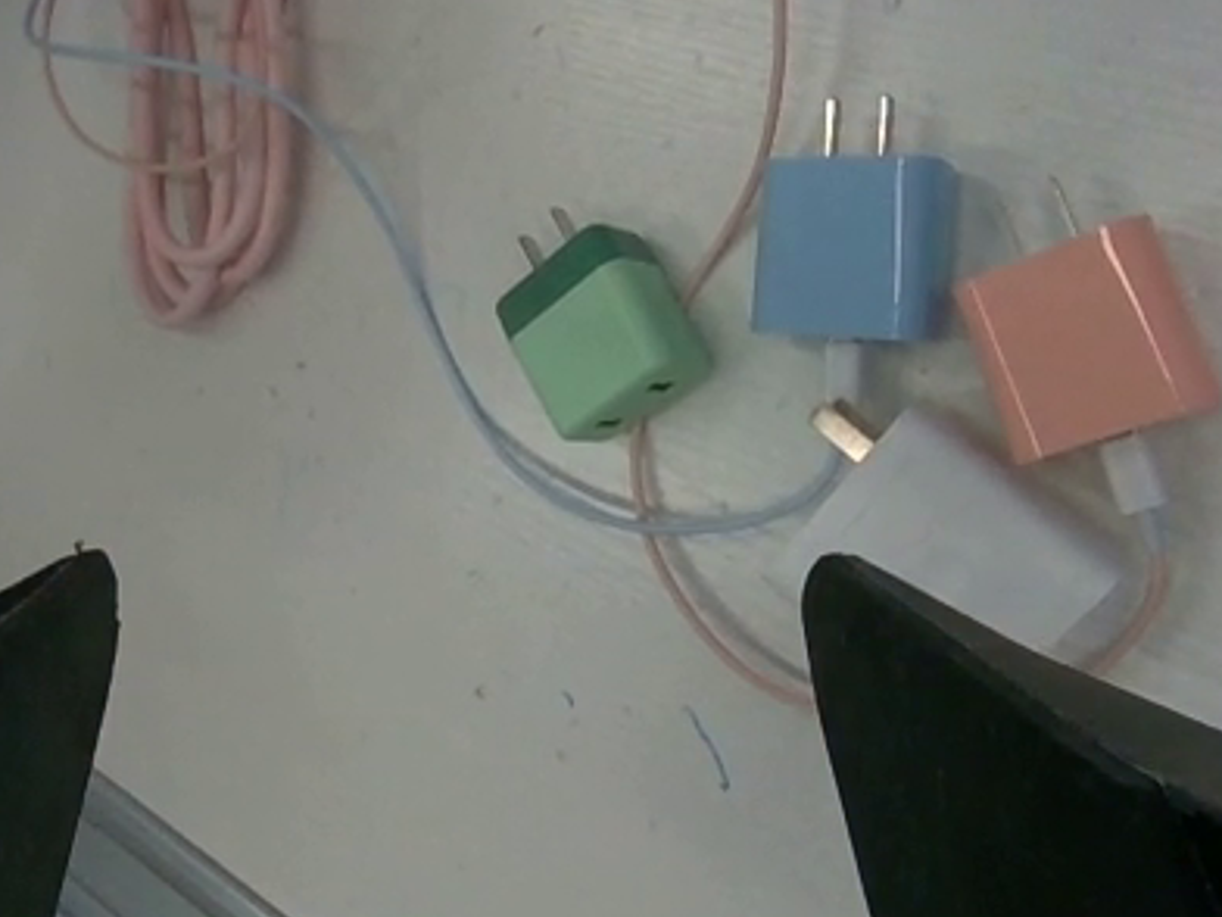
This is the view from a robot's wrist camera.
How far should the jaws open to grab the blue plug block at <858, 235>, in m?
0.043 metres.
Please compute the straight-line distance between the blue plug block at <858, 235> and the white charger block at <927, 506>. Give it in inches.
2.4 inches.
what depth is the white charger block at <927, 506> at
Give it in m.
0.267 metres.
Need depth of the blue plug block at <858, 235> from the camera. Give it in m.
0.274 metres.
